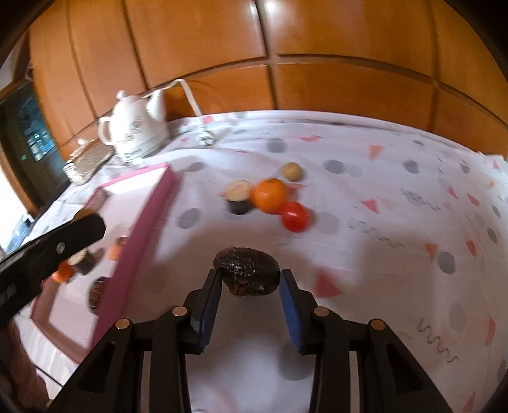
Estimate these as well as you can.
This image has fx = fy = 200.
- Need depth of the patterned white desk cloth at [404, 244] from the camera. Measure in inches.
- about 6.1 in
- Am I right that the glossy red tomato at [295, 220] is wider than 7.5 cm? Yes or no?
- no
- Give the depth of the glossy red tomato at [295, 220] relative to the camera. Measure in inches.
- about 7.1 in
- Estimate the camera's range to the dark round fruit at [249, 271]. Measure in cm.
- about 11.5 cm
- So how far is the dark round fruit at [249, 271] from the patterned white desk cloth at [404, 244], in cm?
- about 16.6 cm
